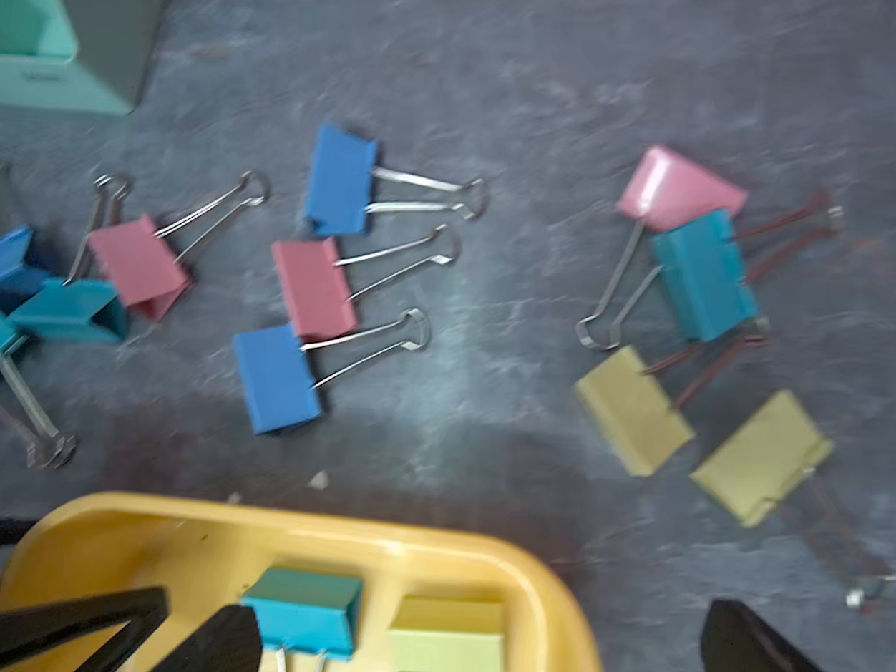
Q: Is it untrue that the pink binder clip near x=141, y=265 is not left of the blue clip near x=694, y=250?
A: yes
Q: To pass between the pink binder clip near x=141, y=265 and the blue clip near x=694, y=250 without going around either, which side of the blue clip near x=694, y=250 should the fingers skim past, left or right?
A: left
